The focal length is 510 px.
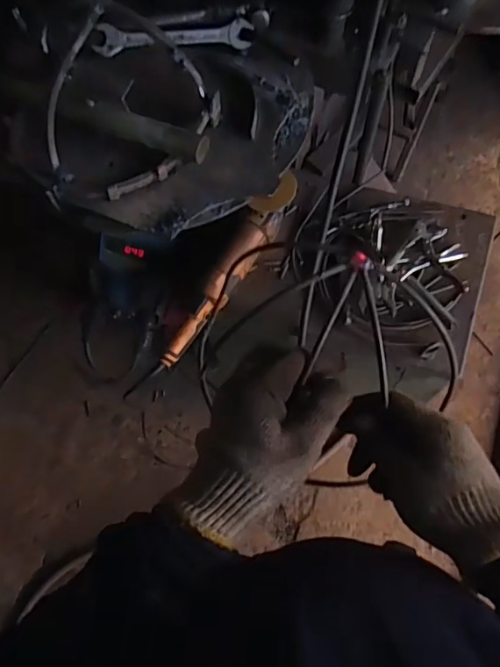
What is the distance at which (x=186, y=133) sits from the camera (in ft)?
1.913

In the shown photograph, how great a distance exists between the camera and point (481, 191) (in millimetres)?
1596

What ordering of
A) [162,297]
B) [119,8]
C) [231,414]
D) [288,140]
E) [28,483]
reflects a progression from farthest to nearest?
1. [28,483]
2. [162,297]
3. [288,140]
4. [119,8]
5. [231,414]

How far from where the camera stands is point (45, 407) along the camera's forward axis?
1.371 meters

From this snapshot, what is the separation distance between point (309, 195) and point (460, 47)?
1.298 metres

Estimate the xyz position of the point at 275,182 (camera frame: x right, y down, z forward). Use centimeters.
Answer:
(2.9, -17.7, 59.9)

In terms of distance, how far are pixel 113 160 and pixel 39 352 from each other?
910 millimetres

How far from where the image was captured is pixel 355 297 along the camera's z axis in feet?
2.816

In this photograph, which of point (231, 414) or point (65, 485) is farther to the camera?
point (65, 485)

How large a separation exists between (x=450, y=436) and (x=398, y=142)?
1.361 metres

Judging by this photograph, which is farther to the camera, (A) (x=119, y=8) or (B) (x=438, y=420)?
(A) (x=119, y=8)

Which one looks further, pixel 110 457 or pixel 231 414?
pixel 110 457

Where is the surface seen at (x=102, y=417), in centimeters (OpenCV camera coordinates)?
(-39.7, 22.5, 137.8)

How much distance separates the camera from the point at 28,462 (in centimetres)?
133.2

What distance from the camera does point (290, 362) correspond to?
366mm

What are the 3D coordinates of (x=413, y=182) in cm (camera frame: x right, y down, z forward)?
(51.7, -47.8, 161.9)

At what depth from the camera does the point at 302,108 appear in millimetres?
674

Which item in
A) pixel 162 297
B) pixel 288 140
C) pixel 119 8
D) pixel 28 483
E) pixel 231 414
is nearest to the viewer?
pixel 231 414

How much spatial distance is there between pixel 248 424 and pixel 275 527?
1011mm

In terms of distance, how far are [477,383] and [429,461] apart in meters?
1.094

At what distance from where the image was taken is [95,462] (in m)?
1.341

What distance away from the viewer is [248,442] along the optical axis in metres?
0.340

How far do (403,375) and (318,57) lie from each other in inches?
20.73
